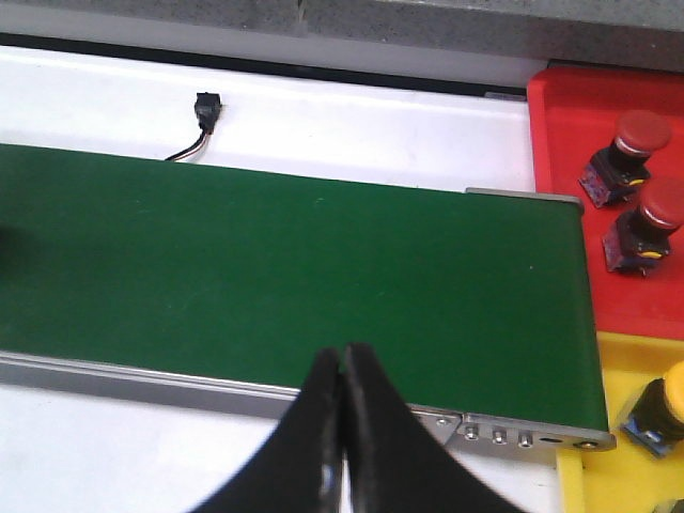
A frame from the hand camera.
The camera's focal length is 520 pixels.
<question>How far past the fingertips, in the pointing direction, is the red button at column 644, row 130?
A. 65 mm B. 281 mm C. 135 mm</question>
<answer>B</answer>
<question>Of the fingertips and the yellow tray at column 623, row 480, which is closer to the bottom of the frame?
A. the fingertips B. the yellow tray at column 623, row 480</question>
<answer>B</answer>
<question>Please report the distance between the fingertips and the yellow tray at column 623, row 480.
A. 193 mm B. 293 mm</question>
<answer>B</answer>
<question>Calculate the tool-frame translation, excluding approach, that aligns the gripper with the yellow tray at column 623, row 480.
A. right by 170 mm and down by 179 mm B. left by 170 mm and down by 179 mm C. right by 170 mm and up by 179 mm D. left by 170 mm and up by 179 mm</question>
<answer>A</answer>
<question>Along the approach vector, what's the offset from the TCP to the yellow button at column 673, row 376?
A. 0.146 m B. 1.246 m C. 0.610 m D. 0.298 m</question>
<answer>A</answer>
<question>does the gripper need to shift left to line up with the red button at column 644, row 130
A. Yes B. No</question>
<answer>B</answer>
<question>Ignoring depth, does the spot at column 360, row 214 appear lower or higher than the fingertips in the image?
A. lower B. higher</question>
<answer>B</answer>
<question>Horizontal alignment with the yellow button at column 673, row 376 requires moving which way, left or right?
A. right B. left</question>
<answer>A</answer>
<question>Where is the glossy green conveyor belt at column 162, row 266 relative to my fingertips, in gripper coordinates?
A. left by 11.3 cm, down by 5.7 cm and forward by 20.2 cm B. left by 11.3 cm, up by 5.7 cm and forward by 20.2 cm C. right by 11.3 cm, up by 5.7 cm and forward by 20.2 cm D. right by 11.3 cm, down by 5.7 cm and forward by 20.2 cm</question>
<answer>A</answer>
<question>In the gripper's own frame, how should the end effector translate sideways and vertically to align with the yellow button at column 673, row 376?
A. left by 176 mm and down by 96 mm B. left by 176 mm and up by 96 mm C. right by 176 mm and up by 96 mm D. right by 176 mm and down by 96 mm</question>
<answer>D</answer>
